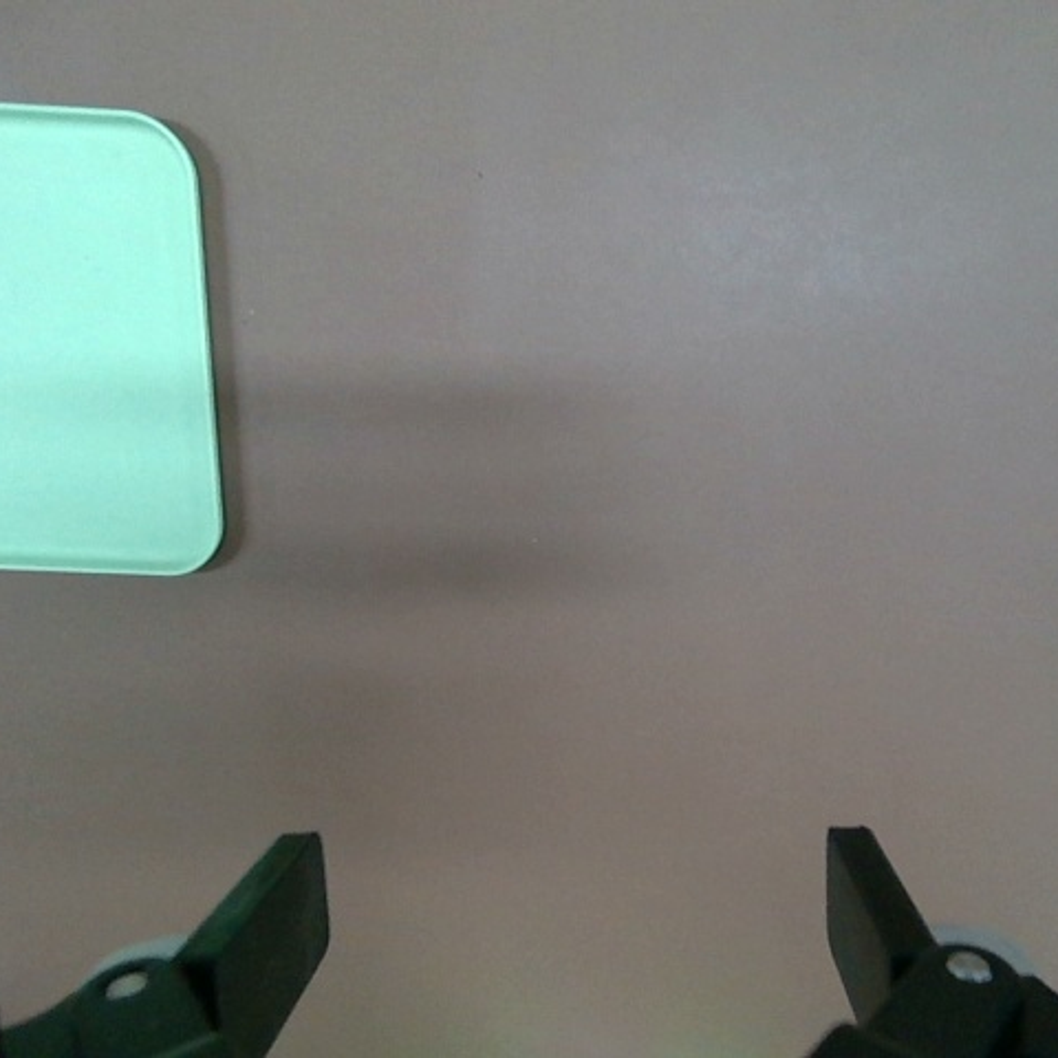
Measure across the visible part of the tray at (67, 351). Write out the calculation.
Real size ≈ 26.9 cm
Edges: (72, 109), (72, 569)
Size in the image = 569 − 109 = 460 px
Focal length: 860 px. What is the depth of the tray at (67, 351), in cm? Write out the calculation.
Distance = focal length × real size ÷ size in the image = 860 × 26.9 ÷ 460 = 50.3 cm
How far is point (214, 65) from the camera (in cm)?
46.3
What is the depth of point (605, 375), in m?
0.509
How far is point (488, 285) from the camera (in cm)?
49.5
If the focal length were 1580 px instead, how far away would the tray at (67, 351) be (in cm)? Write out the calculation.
Distance = focal length × real size ÷ size in the image = 1580 × 26.9 ÷ 460 = 92.4 cm
